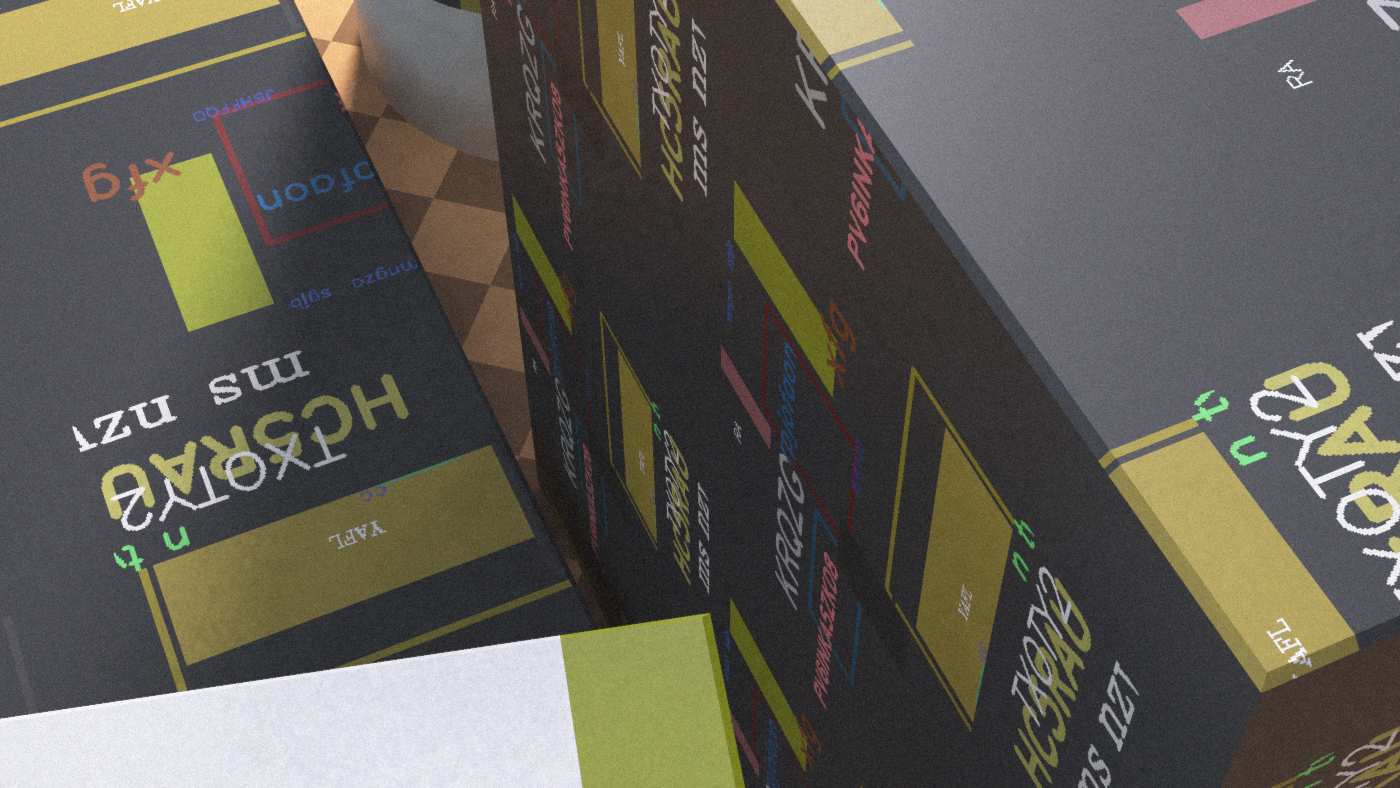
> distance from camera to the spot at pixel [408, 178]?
41.5 cm
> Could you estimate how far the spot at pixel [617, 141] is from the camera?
23.5 cm
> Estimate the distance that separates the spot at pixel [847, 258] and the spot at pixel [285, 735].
6.1 cm
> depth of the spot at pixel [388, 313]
36.0 cm
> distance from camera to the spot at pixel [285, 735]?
16.4 cm
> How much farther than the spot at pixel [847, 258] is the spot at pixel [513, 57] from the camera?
9.4 cm
